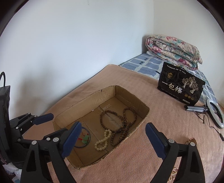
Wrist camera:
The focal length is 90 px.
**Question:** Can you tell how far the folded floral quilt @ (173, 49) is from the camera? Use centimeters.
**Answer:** 68.1

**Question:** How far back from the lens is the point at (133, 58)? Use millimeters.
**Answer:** 821

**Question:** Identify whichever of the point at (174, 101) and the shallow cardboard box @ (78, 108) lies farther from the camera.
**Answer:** point at (174, 101)

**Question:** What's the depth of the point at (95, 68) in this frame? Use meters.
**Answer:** 0.491

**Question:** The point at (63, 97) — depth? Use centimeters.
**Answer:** 36.4

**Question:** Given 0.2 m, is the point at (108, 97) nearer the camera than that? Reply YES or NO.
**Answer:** NO

